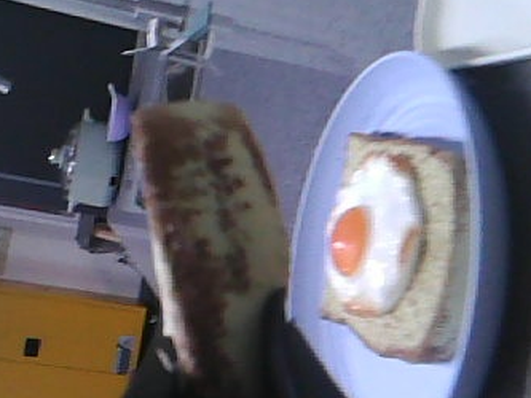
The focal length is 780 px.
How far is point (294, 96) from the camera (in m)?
0.691
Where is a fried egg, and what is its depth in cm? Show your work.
Position in the image: (373, 228)
Edge pixels: (371, 314), (377, 157)
Size in the image = √((377 - 371)² + (314 - 157)²) = 157 px
Actual size ≈ 8.0 cm
Distance = focal length × actual size / size in the image = 780 × 8.0 / 157 = 39.7 cm
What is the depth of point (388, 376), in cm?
41.7
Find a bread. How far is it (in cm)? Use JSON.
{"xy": [416, 331], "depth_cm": 35.3}
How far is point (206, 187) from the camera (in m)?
0.111
